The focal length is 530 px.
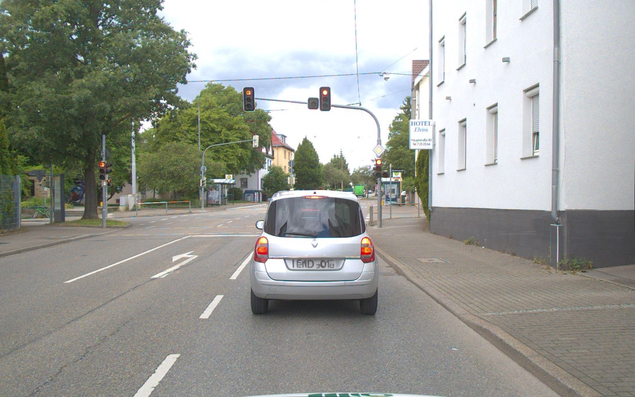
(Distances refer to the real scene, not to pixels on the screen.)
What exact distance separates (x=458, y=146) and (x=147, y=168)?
42.5 metres

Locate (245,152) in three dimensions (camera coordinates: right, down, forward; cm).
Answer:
(-968, -521, 6741)

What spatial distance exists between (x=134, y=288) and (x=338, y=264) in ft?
13.5

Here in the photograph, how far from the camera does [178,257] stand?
1314 cm

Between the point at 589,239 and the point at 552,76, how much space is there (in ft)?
10.1

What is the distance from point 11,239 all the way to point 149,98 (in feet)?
32.3

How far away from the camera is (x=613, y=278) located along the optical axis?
8.74 meters

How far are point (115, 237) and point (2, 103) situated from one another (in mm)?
10510

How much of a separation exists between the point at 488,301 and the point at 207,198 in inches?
1987

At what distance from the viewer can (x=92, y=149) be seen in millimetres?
28328

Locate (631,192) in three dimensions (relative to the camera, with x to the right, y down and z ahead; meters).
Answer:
(5.77, -0.04, 9.97)

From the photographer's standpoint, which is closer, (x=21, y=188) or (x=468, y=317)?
(x=468, y=317)

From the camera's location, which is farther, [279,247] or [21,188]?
[21,188]

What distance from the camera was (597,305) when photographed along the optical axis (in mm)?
6851

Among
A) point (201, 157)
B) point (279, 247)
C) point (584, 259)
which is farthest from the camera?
point (201, 157)

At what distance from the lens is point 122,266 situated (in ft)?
38.8

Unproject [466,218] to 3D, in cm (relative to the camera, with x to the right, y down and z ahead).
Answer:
(421, 65, 1557)

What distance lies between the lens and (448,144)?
17.5 m

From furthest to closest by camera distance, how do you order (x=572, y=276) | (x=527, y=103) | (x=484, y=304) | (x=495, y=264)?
(x=527, y=103) > (x=495, y=264) > (x=572, y=276) > (x=484, y=304)

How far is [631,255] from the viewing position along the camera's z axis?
9.93m

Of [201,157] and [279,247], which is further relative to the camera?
[201,157]

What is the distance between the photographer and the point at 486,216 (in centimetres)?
1409

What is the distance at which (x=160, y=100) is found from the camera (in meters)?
29.3
